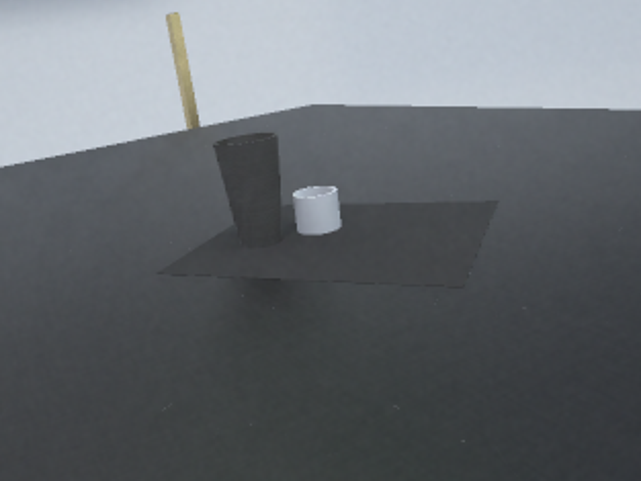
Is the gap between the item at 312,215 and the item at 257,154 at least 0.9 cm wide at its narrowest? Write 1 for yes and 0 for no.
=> 1
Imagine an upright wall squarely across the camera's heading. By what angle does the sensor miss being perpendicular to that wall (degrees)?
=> 72
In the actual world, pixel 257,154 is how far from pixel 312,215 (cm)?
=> 9.3
